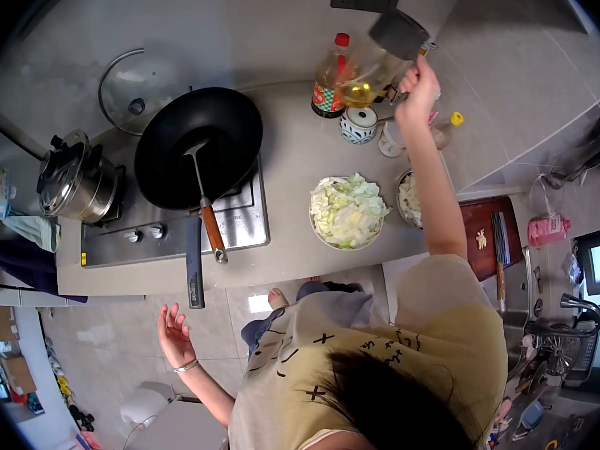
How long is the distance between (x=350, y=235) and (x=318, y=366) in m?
0.373

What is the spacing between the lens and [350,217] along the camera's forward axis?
0.528 m

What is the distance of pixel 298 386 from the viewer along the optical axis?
0.209 meters

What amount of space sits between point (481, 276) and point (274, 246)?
672 millimetres

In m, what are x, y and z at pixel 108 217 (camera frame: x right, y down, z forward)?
(-0.632, -0.026, 0.560)

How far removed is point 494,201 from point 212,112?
3.280 ft

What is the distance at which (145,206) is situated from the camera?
26.57 inches

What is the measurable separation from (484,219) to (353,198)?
1.731ft

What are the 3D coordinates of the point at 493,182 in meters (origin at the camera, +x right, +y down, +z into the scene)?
(0.735, -0.167, 0.636)

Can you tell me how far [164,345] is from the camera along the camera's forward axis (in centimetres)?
33.6

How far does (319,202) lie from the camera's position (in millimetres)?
532

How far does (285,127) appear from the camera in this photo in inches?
26.37

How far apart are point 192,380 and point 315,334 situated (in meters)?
0.287

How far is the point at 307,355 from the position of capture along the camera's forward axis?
24.0 cm

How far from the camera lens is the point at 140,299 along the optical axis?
132.6 cm

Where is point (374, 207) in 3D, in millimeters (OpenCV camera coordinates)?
(186, -43, 552)

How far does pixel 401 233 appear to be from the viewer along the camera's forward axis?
0.656 metres
